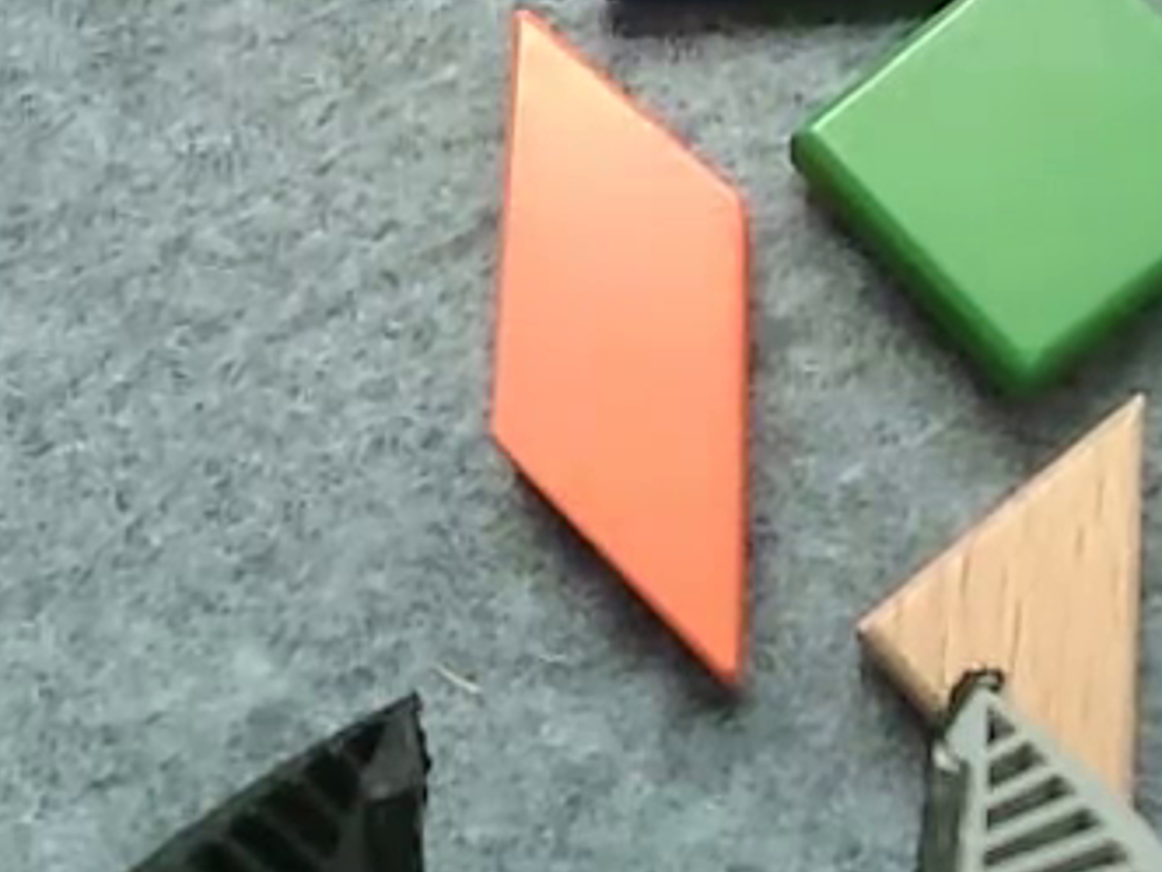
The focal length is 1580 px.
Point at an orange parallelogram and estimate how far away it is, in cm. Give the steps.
Position in the image: (624, 320)
Edge pixels: (495, 350), (750, 350)
Apparent size = 750 - 495 = 255 px
Actual size ≈ 2.6 cm
Depth = focal length * actual size / apparent size = 1580 * 2.6 / 255 = 16.1 cm
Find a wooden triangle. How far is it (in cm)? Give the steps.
Position in the image: (1041, 614)
Edge pixels: (898, 590), (1140, 597)
Apparent size = sqrt((1140 - 898)^2 + (597 - 590)^2) = 242 px
Actual size ≈ 2.1 cm
Depth = focal length * actual size / apparent size = 1580 * 2.1 / 242 = 13.7 cm
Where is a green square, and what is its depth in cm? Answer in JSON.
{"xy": [1051, 148], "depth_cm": 15.5}
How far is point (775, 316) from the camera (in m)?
0.166
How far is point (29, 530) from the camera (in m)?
0.178
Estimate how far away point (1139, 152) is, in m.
0.153
